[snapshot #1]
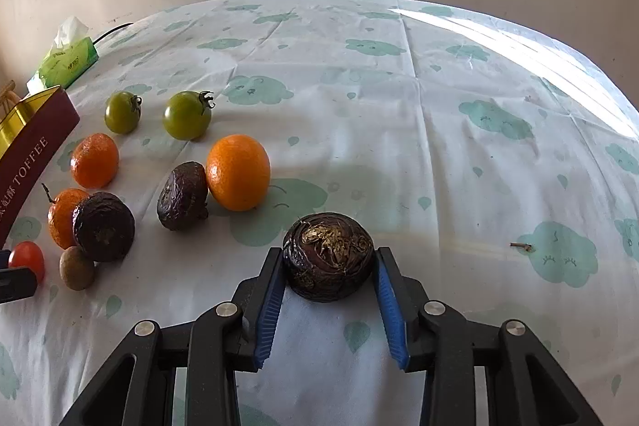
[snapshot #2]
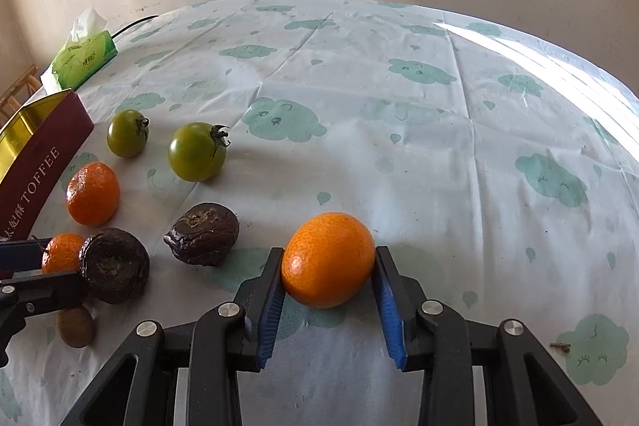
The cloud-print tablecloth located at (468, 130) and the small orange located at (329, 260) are 15.3 centimetres apart.
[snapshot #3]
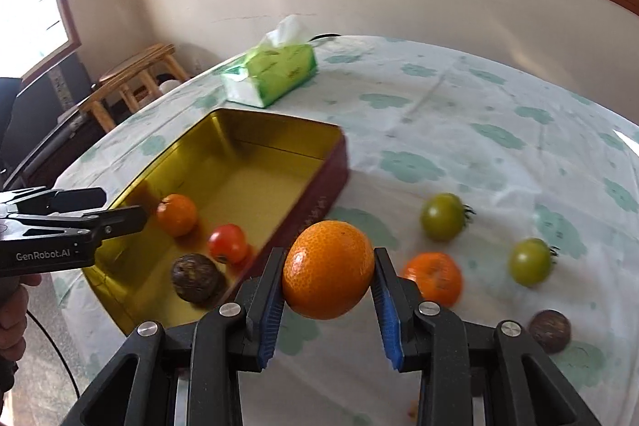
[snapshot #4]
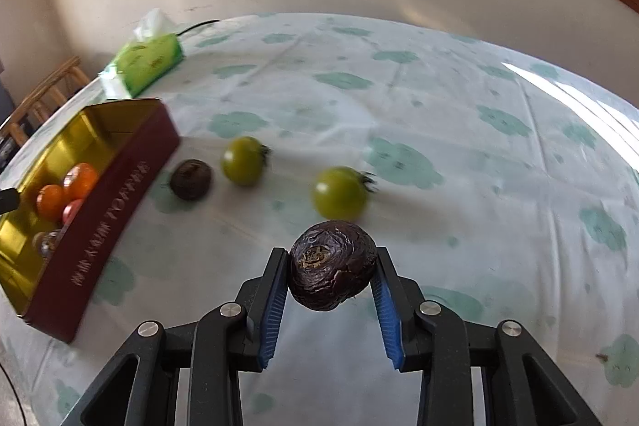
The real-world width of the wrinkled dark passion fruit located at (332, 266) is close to 3.8 centimetres.
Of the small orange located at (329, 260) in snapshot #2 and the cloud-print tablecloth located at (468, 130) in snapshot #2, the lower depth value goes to the small orange.
